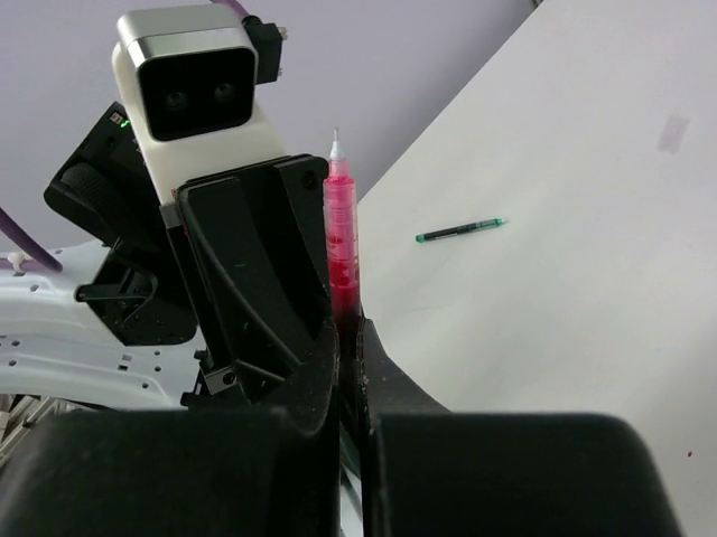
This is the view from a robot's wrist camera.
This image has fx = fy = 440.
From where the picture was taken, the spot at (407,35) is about 71.2 centimetres away.
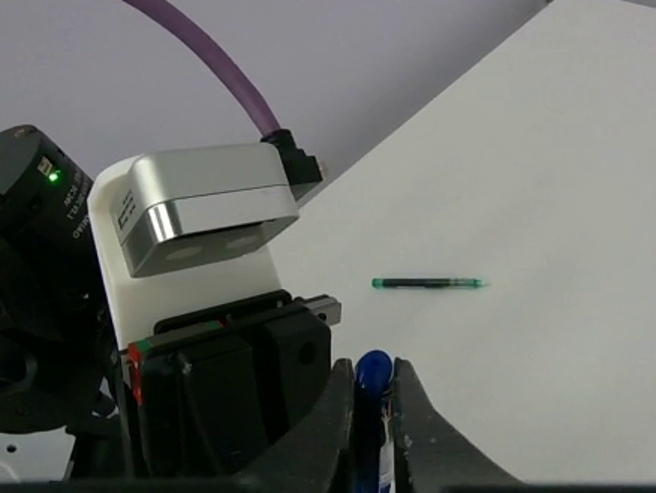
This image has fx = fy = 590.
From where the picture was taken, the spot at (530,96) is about 68.3 centimetres away.
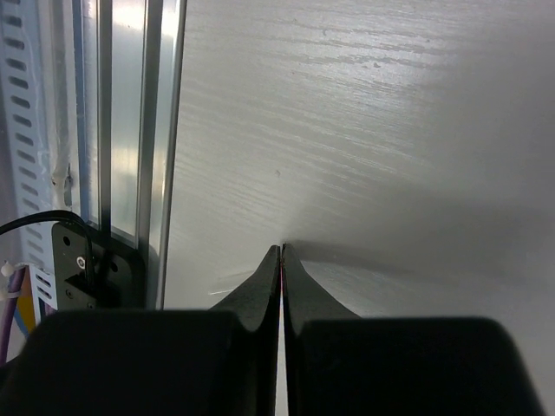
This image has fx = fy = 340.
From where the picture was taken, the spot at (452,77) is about 10.8 centimetres away.
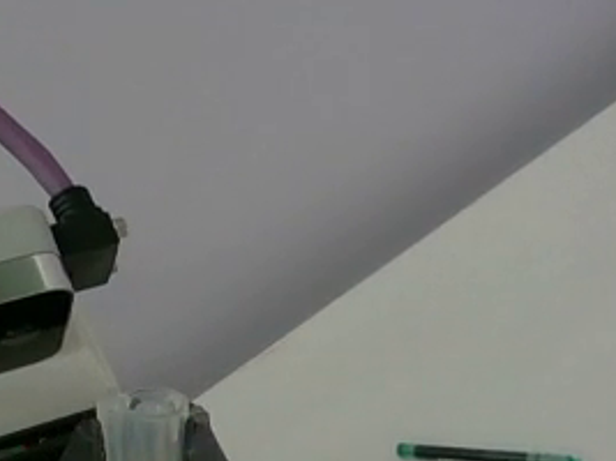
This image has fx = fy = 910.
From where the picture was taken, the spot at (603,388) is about 58.5 centimetres away.
